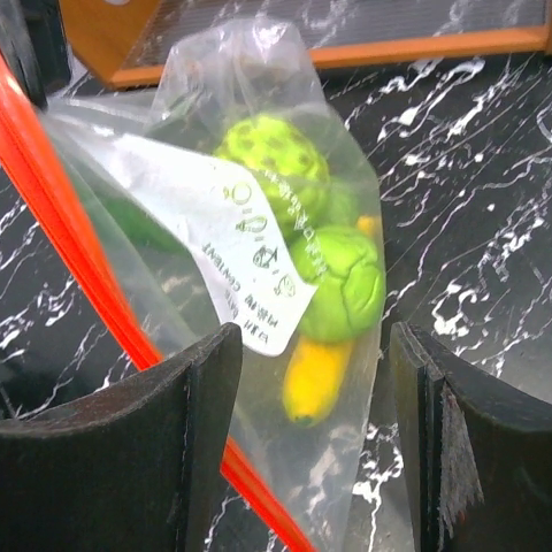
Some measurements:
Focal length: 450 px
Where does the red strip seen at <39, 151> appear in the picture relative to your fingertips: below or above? Above.
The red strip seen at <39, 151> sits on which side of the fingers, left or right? Left.
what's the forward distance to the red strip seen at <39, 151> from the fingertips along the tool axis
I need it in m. About 0.013 m.
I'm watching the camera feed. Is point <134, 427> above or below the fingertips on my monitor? Below.
